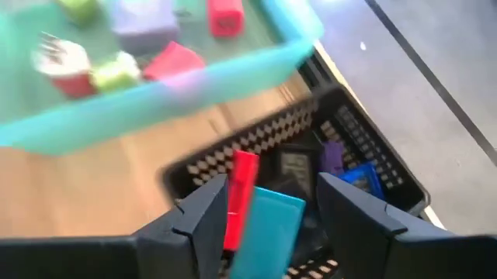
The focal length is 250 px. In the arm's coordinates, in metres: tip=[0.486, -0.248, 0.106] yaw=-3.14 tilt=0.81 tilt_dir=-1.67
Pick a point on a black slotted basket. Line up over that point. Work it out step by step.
Black slotted basket: pixel (328, 113)
Spot straight below the gripper: (259, 207)
Error right in the image ≈ 0.061 m
Error up in the image ≈ 0.083 m
Image right, in the arm's axes = (cos(yaw), sin(yaw)) = (cos(-3.14), sin(-3.14)) = (-1.000, -0.002)
Image up, in the arm's axes = (-sin(yaw), cos(yaw)) = (0.002, -1.000)
Move = error right * image right + error up * image up = 0.061 * (-1.000, -0.002) + 0.083 * (0.002, -1.000) = (-0.061, -0.083) m
Goal = tip + move = (0.486, -0.248) + (-0.061, -0.083) = (0.425, -0.331) m
Length of the move = sqrt((-0.061)^2 + (-0.083)^2) = 0.103 m
Already lined up (within 0.02 m)? 0.103 >= 0.02, so no
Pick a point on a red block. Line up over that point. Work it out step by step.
Red block: pixel (225, 12)
Spot straight below the gripper: (259, 207)
Error right in the image ≈ -0.033 m
Error up in the image ≈ 0.187 m
Image right, in the arm's axes = (cos(yaw), sin(yaw)) = (cos(-3.14), sin(-3.14)) = (-1.000, -0.002)
Image up, in the arm's axes = (-sin(yaw), cos(yaw)) = (0.002, -1.000)
Move = error right * image right + error up * image up = -0.033 * (-1.000, -0.002) + 0.187 * (0.002, -1.000) = (0.033, -0.187) m
Goal = tip + move = (0.486, -0.248) + (0.033, -0.187) = (0.519, -0.435) m
Length of the move = sqrt(0.033^2 + (-0.187)^2) = 0.190 m
Already lined up (within 0.02 m)? 0.190 >= 0.02, so no
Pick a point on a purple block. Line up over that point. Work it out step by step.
Purple block: pixel (144, 24)
Spot straight below the gripper: (259, 207)
Error right in the image ≈ -0.106 m
Error up in the image ≈ 0.163 m
Image right, in the arm's axes = (cos(yaw), sin(yaw)) = (cos(-3.14), sin(-3.14)) = (-1.000, -0.002)
Image up, in the arm's axes = (-sin(yaw), cos(yaw)) = (0.002, -1.000)
Move = error right * image right + error up * image up = -0.106 * (-1.000, -0.002) + 0.163 * (0.002, -1.000) = (0.106, -0.163) m
Goal = tip + move = (0.486, -0.248) + (0.106, -0.163) = (0.592, -0.411) m
Length of the move = sqrt(0.106^2 + (-0.163)^2) = 0.194 m
Already lined up (within 0.02 m)? 0.194 >= 0.02, so no
